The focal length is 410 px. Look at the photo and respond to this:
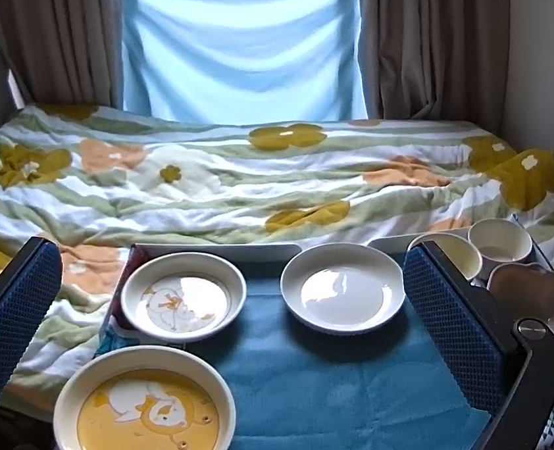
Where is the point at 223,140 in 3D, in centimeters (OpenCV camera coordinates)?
(-18.5, -29.1, 137.0)

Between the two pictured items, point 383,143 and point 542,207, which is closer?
point 542,207

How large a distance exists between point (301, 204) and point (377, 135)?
0.476 meters

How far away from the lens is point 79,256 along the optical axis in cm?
93.5

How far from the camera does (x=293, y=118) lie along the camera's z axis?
1.752 metres

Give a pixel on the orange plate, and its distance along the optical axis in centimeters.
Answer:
[146,420], 41.9 centimeters

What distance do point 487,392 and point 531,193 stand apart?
44.84 inches

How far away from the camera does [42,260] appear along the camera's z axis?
101 millimetres

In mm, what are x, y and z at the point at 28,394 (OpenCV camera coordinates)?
(-434, 346, 604)

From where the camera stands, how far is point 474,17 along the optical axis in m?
1.351

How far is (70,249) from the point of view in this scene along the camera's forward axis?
95.1 centimetres

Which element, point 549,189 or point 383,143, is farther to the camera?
point 383,143

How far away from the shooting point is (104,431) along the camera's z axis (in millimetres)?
397

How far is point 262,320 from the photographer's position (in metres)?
0.560

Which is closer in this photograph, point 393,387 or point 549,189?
point 393,387

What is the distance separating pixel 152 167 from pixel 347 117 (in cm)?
97.7

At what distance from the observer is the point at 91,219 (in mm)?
1027

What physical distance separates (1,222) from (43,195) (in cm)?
16.0
